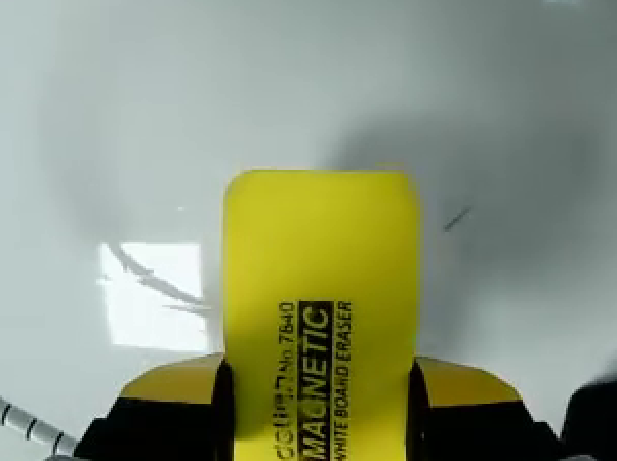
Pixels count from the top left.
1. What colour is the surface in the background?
The background surface is a pale grey-white.
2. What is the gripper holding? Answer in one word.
Eraser
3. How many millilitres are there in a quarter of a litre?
250 millilitres
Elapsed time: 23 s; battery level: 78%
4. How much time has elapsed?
23 seconds
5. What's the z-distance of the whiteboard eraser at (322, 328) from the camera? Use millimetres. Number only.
95
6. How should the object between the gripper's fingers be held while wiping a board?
Firmly by its sides, wiping face free
